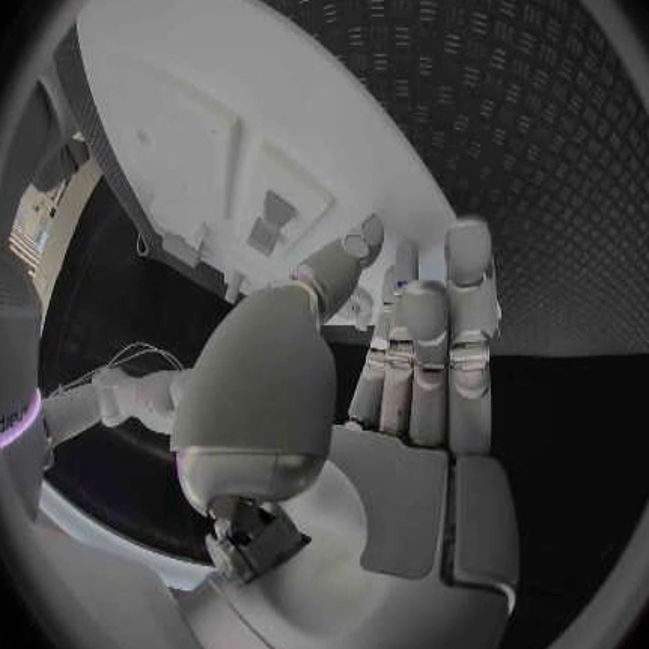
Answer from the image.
Q: How far do you reckon the point at (437, 274) is from the point at (342, 125)? Report lengths in centimetres. Format: JSON
A: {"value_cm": 11.2}
Q: How far do you reckon the point at (243, 229) is from the point at (205, 127)? Report lengths in centimetres. Format: JSON
A: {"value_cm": 9.3}
Q: How far do you reckon the point at (417, 98) is from the point at (336, 116)? Report lengths in centimetres. Format: JSON
A: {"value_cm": 3.7}
Q: what is distance of the point at (417, 98) to the camera
Report lengths in centimetres. Format: JSON
A: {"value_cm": 5.6}
Q: Tell me the distance from the camera to the point at (181, 253). Report lengths in centimetres. Format: JSON
A: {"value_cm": 25.5}
